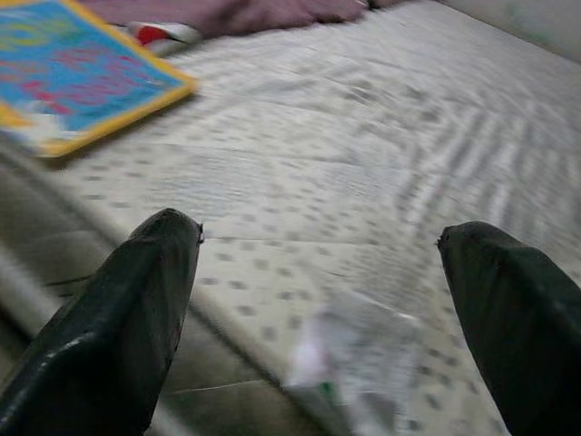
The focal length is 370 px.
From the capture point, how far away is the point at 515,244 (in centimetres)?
7.7

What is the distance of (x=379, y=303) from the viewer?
0.234 m

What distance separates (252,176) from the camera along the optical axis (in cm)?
29.4

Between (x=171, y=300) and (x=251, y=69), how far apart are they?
41.1cm

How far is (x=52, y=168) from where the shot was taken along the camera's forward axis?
0.248 meters

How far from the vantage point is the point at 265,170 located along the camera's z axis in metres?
0.305

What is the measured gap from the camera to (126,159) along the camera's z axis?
273mm

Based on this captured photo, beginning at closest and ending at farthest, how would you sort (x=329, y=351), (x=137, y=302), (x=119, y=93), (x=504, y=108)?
(x=137, y=302)
(x=329, y=351)
(x=119, y=93)
(x=504, y=108)

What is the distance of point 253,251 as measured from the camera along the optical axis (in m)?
0.239

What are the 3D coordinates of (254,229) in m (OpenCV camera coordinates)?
(-0.024, 0.010, 0.253)

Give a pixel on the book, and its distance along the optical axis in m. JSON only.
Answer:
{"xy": [82, 76], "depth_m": 0.309}

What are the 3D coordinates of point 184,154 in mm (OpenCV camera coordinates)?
(-83, -47, 292)

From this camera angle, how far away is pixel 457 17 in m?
1.052

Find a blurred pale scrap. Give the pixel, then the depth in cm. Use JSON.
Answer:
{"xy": [353, 359], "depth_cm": 20.2}

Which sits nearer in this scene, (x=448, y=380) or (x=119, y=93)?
(x=448, y=380)

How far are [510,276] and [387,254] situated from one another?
0.663 feet

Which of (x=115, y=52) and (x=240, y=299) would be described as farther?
(x=115, y=52)

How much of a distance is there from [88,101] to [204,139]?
0.307 feet

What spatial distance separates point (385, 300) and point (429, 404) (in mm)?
64
